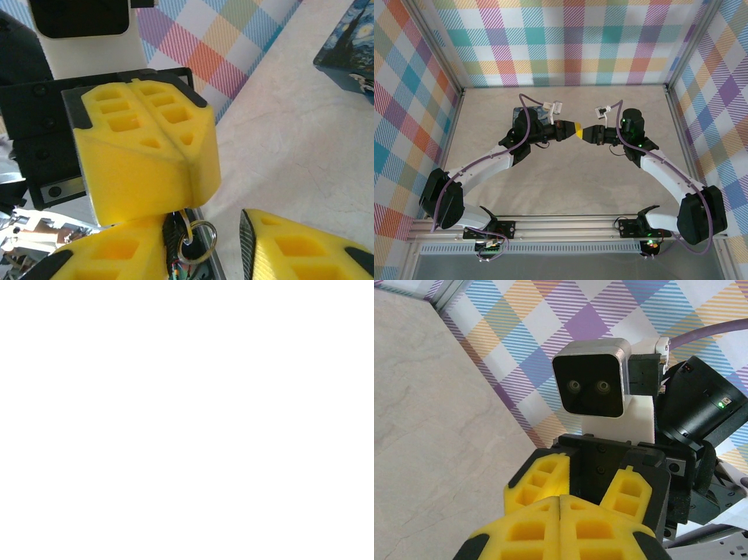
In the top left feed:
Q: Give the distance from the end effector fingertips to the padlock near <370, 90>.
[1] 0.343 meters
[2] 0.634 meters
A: [1] 0.343 meters
